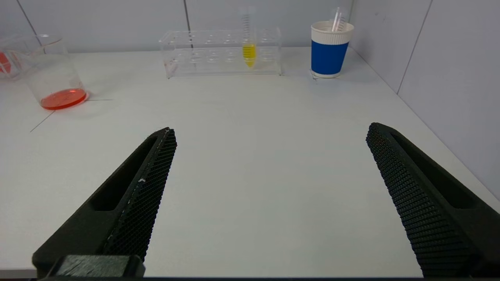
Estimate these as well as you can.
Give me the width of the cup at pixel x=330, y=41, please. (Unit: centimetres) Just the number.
6.3
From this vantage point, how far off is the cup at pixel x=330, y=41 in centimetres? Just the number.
45.0
